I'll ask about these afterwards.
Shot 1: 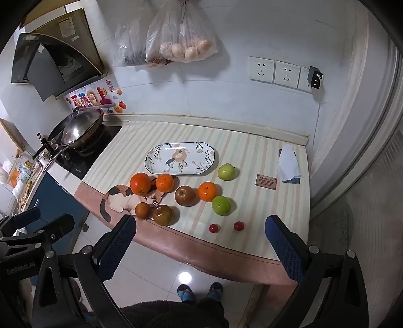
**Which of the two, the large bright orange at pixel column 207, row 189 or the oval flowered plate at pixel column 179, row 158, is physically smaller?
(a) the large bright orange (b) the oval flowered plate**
a

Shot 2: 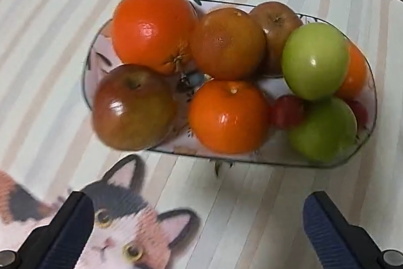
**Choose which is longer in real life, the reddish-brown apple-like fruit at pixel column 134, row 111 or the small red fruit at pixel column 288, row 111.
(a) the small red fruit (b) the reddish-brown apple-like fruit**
b

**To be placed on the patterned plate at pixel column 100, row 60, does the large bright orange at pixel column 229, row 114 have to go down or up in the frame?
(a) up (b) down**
a

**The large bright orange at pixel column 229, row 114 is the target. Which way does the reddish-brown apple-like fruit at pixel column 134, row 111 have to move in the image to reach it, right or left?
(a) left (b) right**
b

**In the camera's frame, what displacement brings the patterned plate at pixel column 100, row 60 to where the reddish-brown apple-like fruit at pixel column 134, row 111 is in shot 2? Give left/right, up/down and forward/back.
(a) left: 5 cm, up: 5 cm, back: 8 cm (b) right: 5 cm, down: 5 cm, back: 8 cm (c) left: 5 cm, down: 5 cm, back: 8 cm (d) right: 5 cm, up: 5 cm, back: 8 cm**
b

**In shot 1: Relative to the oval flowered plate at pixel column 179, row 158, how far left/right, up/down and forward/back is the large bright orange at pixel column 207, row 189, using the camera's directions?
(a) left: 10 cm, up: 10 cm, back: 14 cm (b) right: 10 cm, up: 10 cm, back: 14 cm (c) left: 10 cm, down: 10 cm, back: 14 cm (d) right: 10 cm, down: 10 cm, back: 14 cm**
d

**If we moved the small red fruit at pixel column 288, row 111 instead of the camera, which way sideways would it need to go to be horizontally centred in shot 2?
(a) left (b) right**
a

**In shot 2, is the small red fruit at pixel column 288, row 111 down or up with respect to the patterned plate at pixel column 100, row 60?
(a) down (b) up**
a

